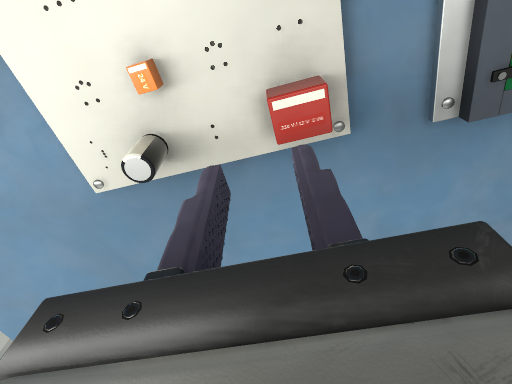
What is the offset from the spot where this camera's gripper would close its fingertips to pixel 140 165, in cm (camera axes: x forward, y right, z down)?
(5.4, -8.7, -0.8)

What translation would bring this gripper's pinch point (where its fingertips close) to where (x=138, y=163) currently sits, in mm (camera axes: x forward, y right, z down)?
(53, -88, -10)

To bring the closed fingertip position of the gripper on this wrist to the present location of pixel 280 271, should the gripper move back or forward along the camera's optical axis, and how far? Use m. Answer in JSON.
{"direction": "back", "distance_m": 0.089}

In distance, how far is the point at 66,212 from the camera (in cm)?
29.6

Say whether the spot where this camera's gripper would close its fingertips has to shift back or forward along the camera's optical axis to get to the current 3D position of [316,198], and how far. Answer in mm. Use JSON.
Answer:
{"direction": "back", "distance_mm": 50}

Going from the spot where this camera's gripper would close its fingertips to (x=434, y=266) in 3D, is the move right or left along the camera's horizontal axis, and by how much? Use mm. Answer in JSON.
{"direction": "right", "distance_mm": 33}

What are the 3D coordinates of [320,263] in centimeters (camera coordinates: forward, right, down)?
(6.2, 1.4, 1.6)

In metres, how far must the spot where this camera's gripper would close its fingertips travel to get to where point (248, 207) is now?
0.14

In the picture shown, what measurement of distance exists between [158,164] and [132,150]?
21 mm

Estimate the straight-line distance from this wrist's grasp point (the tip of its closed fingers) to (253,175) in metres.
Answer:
0.12

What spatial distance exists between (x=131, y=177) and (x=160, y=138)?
0.04 meters

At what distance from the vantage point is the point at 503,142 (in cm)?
25.3

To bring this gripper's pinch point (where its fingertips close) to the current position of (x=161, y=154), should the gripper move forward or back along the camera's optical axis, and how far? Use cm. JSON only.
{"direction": "forward", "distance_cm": 7.2}

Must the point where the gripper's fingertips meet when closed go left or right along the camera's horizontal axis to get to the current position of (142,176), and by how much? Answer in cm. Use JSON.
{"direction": "left", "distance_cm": 8.7}

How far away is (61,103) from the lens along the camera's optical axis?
0.726ft

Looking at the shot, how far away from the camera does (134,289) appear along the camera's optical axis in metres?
0.07

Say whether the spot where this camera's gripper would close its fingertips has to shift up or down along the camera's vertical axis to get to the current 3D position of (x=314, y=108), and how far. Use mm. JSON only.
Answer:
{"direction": "up", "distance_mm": 47}

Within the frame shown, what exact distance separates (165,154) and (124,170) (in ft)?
0.12

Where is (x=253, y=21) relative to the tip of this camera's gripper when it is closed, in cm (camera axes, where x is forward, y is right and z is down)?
(3.9, -0.4, -10.5)

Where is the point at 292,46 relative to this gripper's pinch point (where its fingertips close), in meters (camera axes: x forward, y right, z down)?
(0.047, 0.024, -0.092)
